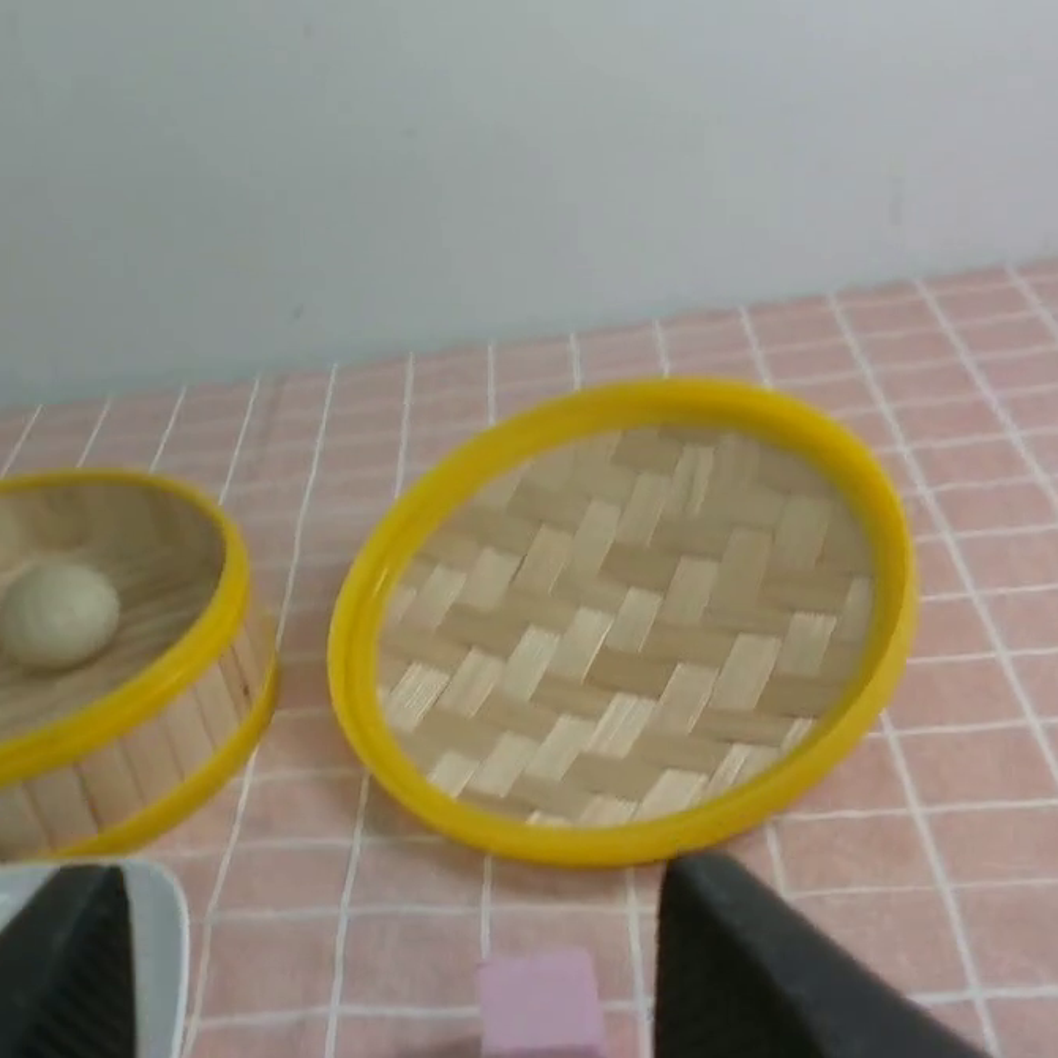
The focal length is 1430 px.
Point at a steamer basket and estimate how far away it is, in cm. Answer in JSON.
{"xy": [22, 763], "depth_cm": 51.2}
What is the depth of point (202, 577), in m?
0.64
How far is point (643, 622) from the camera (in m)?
0.56
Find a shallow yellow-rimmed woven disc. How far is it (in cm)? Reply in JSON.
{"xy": [626, 610], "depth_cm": 56.5}
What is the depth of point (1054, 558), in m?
0.58
